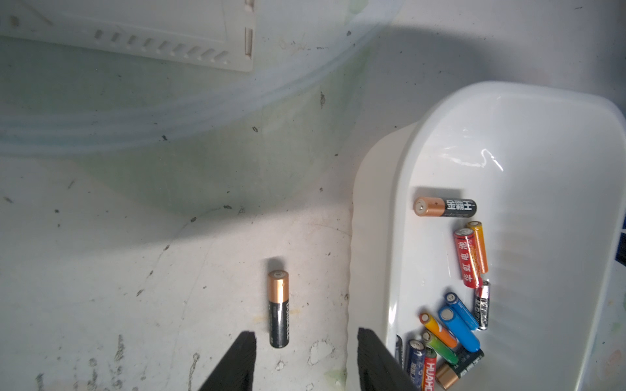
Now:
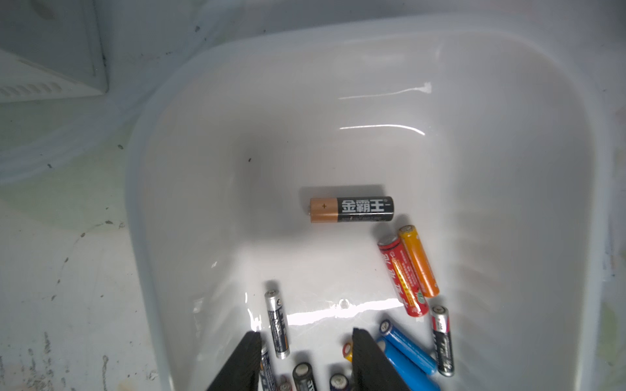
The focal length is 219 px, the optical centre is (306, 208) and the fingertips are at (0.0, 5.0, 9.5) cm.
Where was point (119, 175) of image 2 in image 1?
[250, 158]
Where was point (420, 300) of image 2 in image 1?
[479, 276]
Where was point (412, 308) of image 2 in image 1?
[474, 282]
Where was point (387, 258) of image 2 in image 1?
[465, 245]
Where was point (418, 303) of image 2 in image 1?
[478, 278]
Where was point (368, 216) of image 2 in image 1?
[461, 213]
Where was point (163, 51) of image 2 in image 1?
[314, 45]
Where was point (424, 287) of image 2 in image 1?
[481, 266]
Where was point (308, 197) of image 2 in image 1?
[416, 196]
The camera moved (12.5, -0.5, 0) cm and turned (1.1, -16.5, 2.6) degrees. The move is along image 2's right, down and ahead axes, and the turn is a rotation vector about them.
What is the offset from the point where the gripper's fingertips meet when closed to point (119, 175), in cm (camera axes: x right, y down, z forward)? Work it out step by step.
Same point in image 1: (250, 158)
Lens distortion: small
With the camera's turn undone = (250, 158) rotated by (-1.1, 16.5, -2.6) degrees = (312, 165)
Parallax in x = 312 - 119 = 193 px
Pixels from centre = 312 - 306 = 6 px
Depth = (focal length * move right - pixels from centre * move ahead) / parallax = (219 * 12.5 - 6 * 0) / 193 = (2737.5 - 0) / 193 = 2737.5 / 193 = 14.2 cm
Right of the camera = (x - centre x) * depth / focal length = (119 - 306) * 14.2 / 219 = -12.1 cm
Down from the camera = (y - centre y) * depth / focal length = (175 - 208) * 14.2 / 219 = -2.1 cm
Offset = (right, down, depth) - fingertips = (-12.1, -2.1, 14.2) - (0.0, 5.0, 9.5) = (-12.1, -7.1, 4.7) cm
If I closed now, would that point be between the fingertips? no
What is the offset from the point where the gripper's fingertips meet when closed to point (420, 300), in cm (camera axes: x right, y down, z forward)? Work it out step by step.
Same point in image 1: (479, 276)
Lens distortion: small
With the camera's turn undone = (479, 276) rotated by (-1.1, 16.5, -2.6) degrees = (624, 294)
Parallax in x = 624 - 420 = 204 px
Pixels from centre = 624 - 306 = 318 px
Depth = (focal length * move right - pixels from centre * move ahead) / parallax = (219 * 12.5 - 318 * 0) / 204 = (2737.5 - 0) / 204 = 2737.5 / 204 = 13.4 cm
Right of the camera ≈ 7.0 cm
Down from the camera ≈ 5.3 cm
Offset = (right, down, depth) - fingertips = (7.0, 5.3, 13.4) - (0.0, 5.0, 9.5) = (7.0, 0.3, 3.9) cm
If I closed now, would that point be between the fingertips? no
